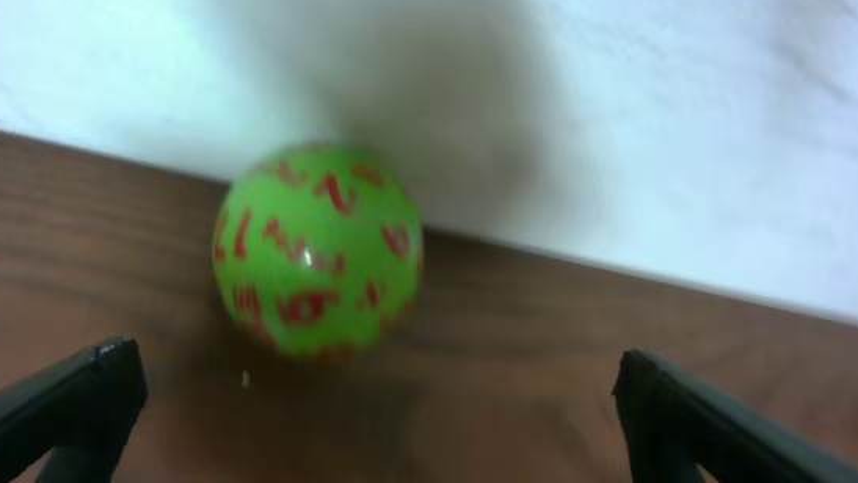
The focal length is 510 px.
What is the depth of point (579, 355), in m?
0.23
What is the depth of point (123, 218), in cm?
19.0
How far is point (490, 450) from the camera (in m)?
0.20
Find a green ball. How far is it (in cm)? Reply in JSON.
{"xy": [319, 225], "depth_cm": 13.6}
